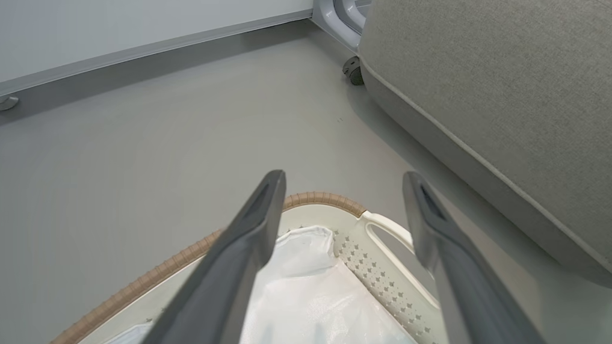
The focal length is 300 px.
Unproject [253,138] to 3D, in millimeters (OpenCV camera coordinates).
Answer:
(-87, -58, 506)

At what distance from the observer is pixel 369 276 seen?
31.5cm

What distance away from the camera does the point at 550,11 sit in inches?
10.40

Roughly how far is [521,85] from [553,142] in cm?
7.5

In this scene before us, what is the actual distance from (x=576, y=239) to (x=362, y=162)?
0.314m

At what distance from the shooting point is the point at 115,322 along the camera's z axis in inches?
8.67

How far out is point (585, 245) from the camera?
320 mm

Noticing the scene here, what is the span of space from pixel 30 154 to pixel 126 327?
1.185 ft

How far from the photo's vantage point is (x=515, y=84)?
304 mm

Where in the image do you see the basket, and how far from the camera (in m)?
(387, 284), 0.293 m

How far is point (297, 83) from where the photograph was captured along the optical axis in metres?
0.605

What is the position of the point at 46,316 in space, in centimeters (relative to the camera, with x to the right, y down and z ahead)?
(-27.8, 15.6, 33.0)

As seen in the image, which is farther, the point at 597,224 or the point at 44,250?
the point at 44,250

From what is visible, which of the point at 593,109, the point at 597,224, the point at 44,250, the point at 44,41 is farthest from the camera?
the point at 44,41

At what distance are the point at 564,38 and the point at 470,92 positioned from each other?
0.357 ft

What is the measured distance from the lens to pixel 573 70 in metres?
0.260

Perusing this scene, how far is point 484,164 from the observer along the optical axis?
0.380m

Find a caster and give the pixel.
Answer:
(355,72)

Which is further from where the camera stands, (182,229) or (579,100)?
(182,229)
